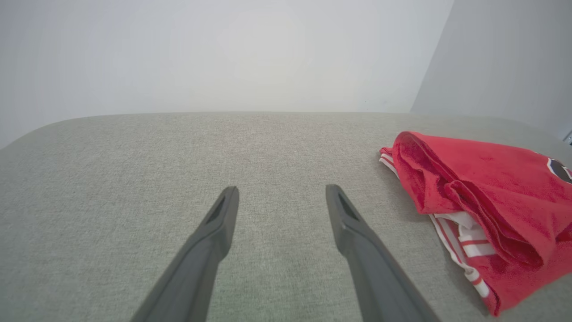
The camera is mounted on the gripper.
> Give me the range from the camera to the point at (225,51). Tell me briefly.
From where the picture was taken, the point at (225,51) is about 53.3cm away.
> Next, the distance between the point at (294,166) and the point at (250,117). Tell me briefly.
The distance of the point at (294,166) from the point at (250,117) is about 16.6cm.
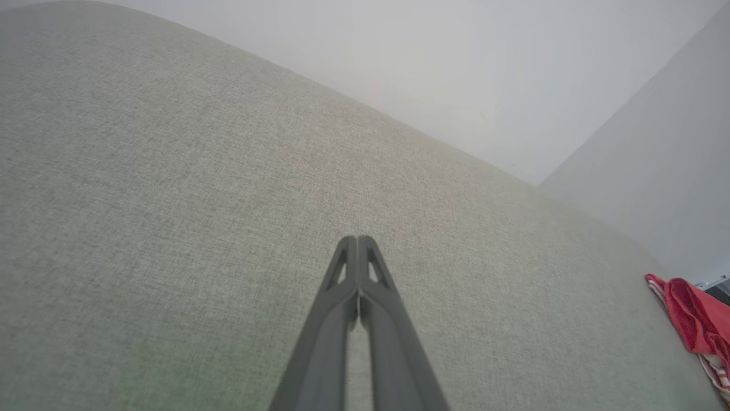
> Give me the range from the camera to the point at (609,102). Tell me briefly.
From where the picture was taken, the point at (609,102) is about 61.6cm away.
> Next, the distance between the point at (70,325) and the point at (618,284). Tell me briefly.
The distance of the point at (70,325) from the point at (618,284) is about 49.5cm.
